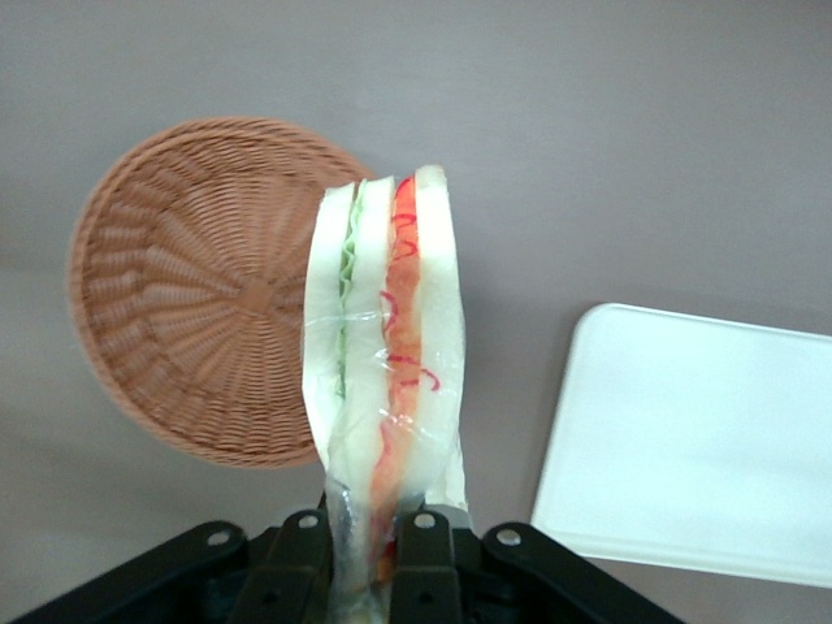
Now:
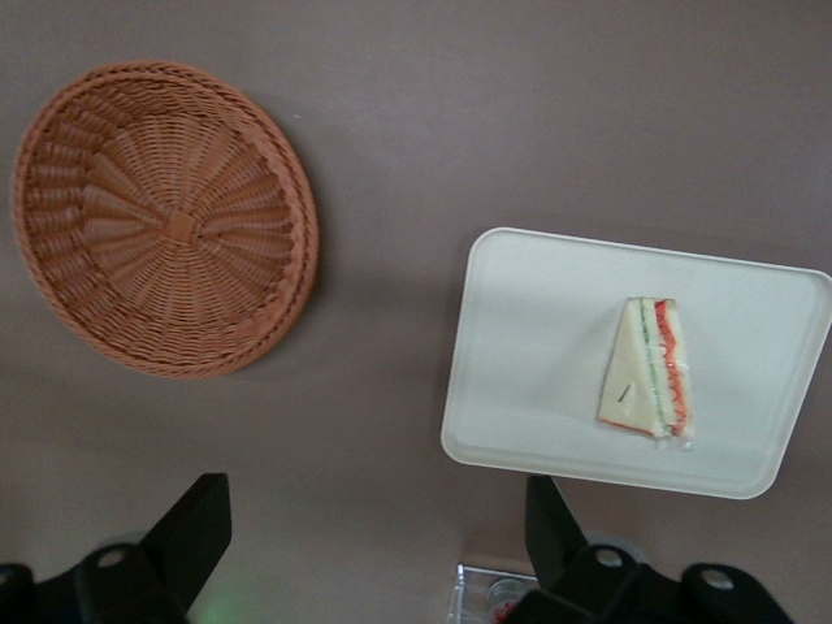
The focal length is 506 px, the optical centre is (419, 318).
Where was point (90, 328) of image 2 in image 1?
[149, 410]
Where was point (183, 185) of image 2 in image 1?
[264, 250]
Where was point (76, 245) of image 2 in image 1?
[133, 313]
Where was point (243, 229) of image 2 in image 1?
hidden
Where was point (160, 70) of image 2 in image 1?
[258, 128]
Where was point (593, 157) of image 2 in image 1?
[713, 233]
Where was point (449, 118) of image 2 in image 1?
[563, 187]
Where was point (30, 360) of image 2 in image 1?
[65, 439]
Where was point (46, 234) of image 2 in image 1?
[103, 303]
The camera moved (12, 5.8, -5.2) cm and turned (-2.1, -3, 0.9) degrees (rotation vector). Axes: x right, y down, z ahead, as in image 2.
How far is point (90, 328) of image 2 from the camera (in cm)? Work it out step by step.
Match in image 1: (149, 410)
Lens distortion: small
Without the rotation = (149, 410) rotated by (2.1, 3, -0.9) degrees = (185, 393)
Shift in x = 185 - 90 = 95 px
Pixels from centre = 185 - 419 = -234 px
Depth = (focal length * move right - pixels from centre * move ahead) / shift = (506 * 12 - (-234) * (-5.2)) / 95 = (6072 - 1216.8) / 95 = 4855.2 / 95 = 51.1 cm
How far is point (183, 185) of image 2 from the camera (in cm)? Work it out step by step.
Match in image 1: (264, 250)
Lens distortion: small
Without the rotation = (264, 250) rotated by (2.1, 3, -0.9) degrees = (291, 234)
Shift in x = 291 - 183 = 108 px
Pixels from centre = 291 - 419 = -128 px
Depth = (focal length * move right - pixels from centre * move ahead) / shift = (506 * 12 - (-128) * (-5.2)) / 108 = (6072 - 665.6) / 108 = 5406.4 / 108 = 50.1 cm
